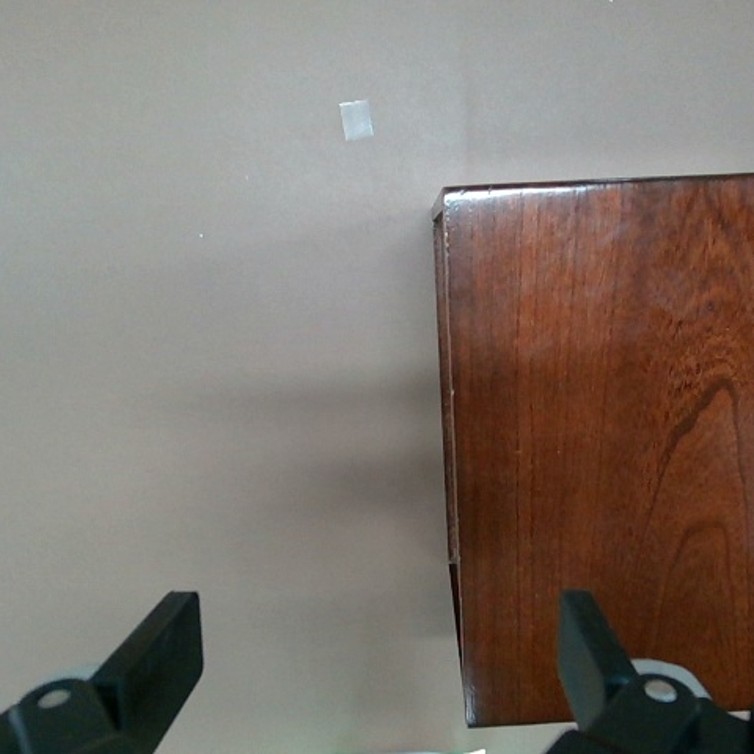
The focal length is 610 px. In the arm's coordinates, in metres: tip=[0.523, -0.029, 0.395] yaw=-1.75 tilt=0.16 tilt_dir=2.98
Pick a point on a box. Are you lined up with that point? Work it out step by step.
Box: at (665, 442)
Going straight down, the gripper lands at: (404, 343)
Offset right in the image ≈ 0.157 m
Offset up in the image ≈ -0.023 m
Image right, in the arm's axes = (cos(yaw), sin(yaw)) = (cos(-1.75), sin(-1.75)) = (-0.178, -0.984)
Image up, in the arm's axes = (-sin(yaw), cos(yaw)) = (0.984, -0.178)
Move = offset right × image right + offset up × image up = 0.157 × (-0.178, -0.984) + (-0.023) × (0.984, -0.178) = (-0.051, -0.150) m
Target = tip + move = (0.523, -0.029) + (-0.051, -0.150) = (0.472, -0.179) m
Distance to move = √((-0.051)² + (-0.150)²) = 0.158 m
Lined up (within 0.02 m)? 0.158 ≥ 0.02, so no
